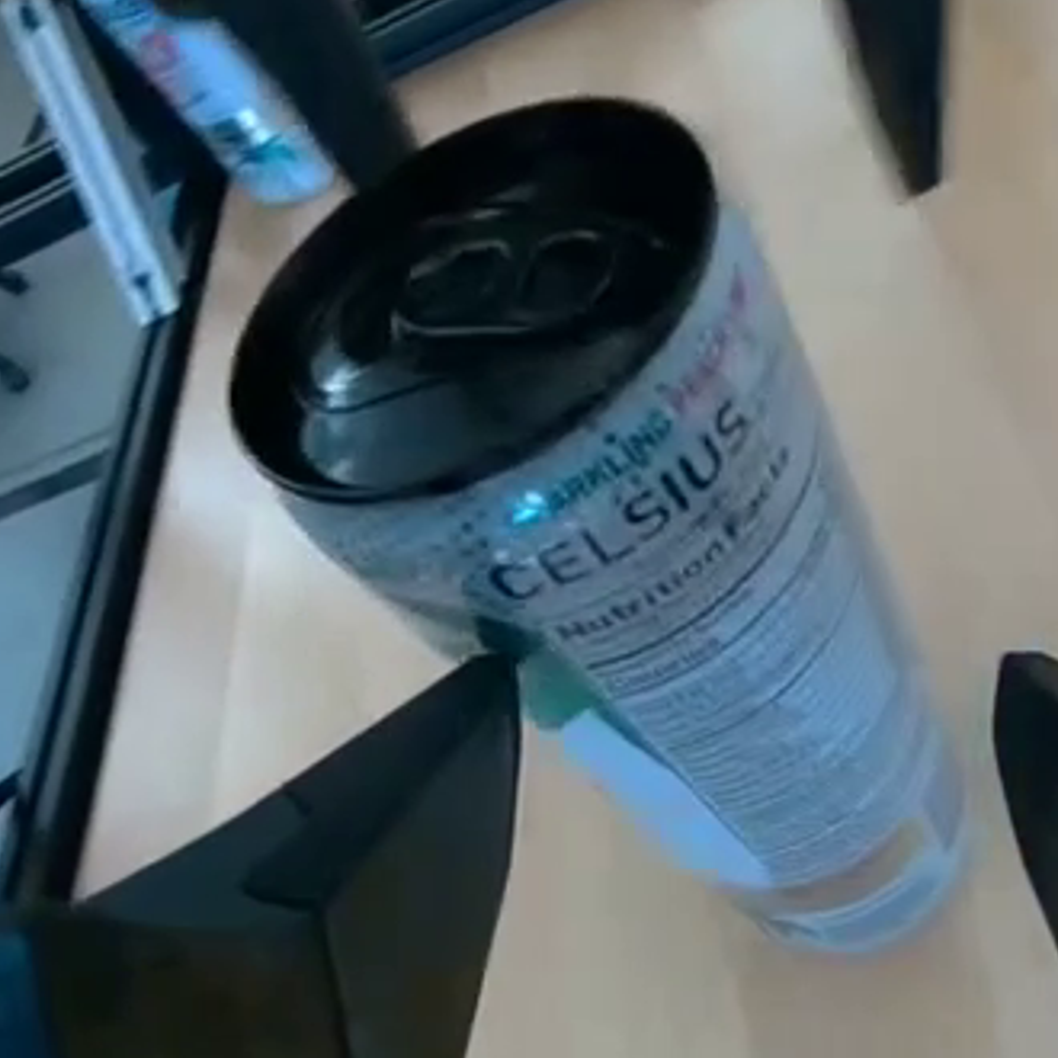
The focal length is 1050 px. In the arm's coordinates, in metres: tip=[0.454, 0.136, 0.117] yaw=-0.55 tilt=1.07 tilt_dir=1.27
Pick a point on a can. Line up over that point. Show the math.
Can: at (607, 556)
Spot straight below the gripper: (975, 973)
Error right in the image ≈ -0.006 m
Error up in the image ≈ 0.004 m
Image right, in the arm's axes = (cos(yaw), sin(yaw)) = (cos(-0.55), sin(-0.55)) = (0.853, -0.523)
Image up, in the arm's axes = (-sin(yaw), cos(yaw)) = (0.523, 0.853)
Move = error right × image right + error up × image up = -0.006 × (0.853, -0.523) + 0.004 × (0.523, 0.853) = (-0.003, 0.007) m
New position = tip + move = (0.454, 0.136) + (-0.003, 0.007) = (0.451, 0.143) m
Length of the move = √((-0.003)² + 0.007²) = 0.008 m
Lined up before the move (within 0.02 m)? 0.008 < 0.02, so yes
